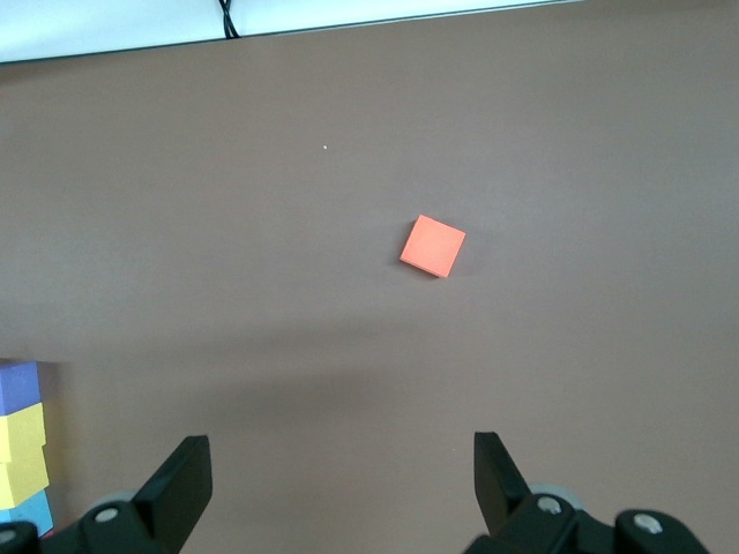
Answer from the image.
Distance between end-effector fingertips and the small orange foam cube? It's 16.2 in.
